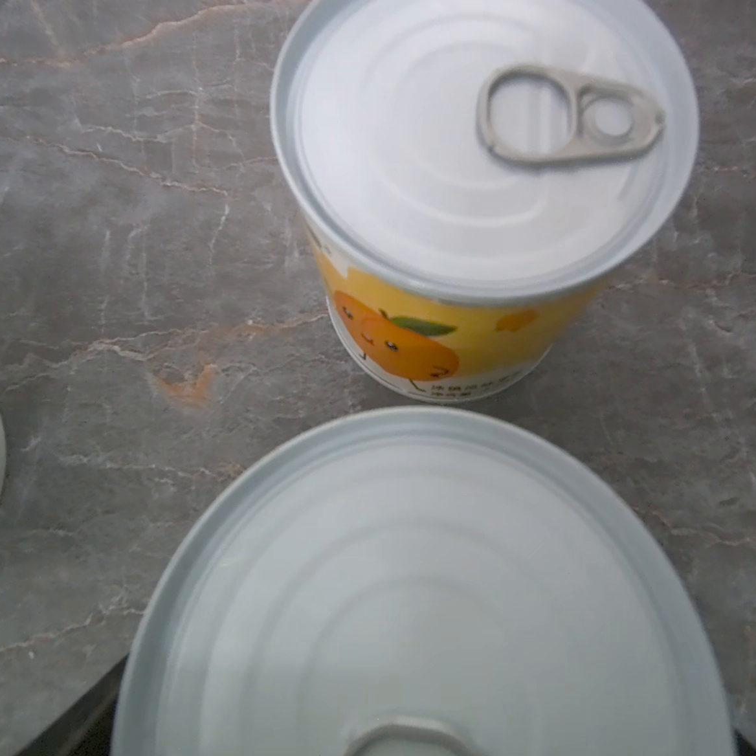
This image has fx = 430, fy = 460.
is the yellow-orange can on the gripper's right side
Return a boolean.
True

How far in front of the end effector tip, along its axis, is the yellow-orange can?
Around 2.3 centimeters forward.

